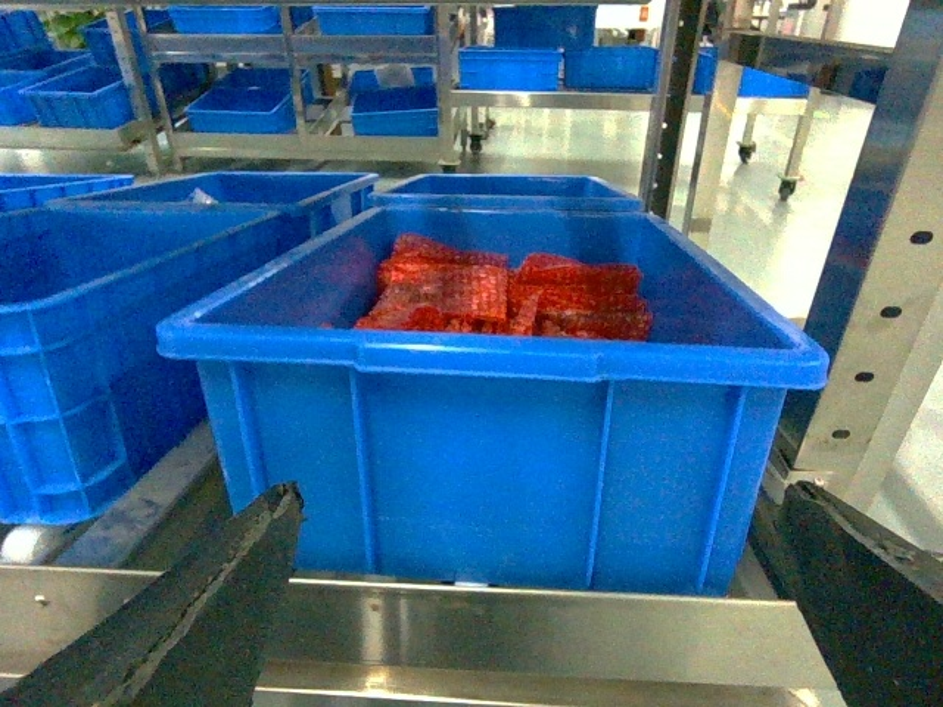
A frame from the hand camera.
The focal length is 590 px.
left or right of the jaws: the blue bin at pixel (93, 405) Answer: Left.
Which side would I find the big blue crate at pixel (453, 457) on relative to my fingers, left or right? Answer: Left.
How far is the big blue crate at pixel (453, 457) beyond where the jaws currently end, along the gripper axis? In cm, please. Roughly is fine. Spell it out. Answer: Eighteen centimetres.
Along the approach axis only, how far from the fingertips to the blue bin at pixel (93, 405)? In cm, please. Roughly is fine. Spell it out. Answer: Twenty-six centimetres.
